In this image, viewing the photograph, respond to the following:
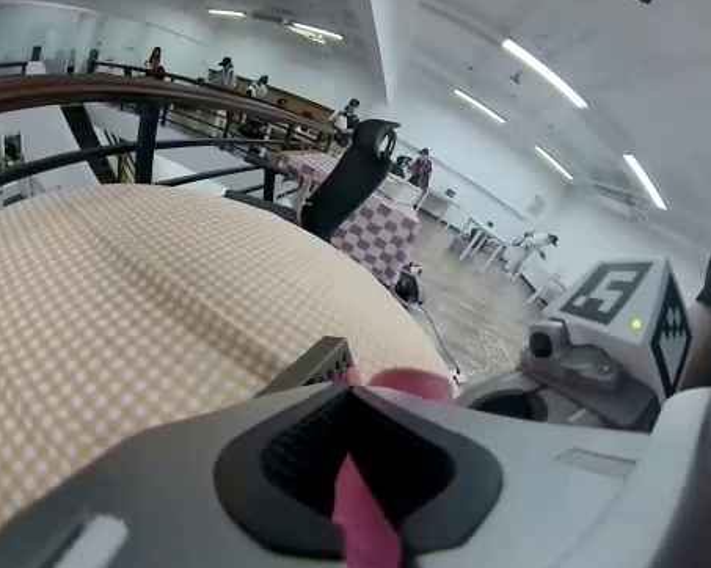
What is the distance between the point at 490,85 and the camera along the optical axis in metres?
4.045

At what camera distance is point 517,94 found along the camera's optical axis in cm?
382.1

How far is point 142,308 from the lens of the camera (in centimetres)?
26.1

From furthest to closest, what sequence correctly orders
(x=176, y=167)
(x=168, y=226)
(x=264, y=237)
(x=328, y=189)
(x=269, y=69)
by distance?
(x=269, y=69)
(x=176, y=167)
(x=328, y=189)
(x=264, y=237)
(x=168, y=226)

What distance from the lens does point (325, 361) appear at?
212 millimetres

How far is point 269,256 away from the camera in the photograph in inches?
19.51

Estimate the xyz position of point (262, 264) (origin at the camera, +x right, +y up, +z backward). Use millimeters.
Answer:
(-191, 40, -467)

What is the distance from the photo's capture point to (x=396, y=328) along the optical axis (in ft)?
1.687

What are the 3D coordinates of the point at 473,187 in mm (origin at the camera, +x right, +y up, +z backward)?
(3356, 2704, -6045)

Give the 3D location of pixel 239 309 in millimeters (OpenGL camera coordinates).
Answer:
(-184, -43, -354)

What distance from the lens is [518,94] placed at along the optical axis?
3.785 metres

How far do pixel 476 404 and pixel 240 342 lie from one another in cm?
28.8

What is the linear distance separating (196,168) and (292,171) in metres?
2.844

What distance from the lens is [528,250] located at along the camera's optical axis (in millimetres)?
5714

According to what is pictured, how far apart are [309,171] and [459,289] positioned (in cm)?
270.7

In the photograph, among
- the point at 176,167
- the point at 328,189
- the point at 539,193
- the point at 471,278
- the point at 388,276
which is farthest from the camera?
the point at 539,193

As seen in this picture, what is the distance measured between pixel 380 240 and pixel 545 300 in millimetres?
5588

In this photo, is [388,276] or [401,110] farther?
[401,110]

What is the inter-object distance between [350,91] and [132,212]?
6.851m

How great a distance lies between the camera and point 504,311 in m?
3.420

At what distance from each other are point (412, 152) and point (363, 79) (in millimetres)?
2370

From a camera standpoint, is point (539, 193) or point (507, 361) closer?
point (507, 361)

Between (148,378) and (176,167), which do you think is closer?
(148,378)
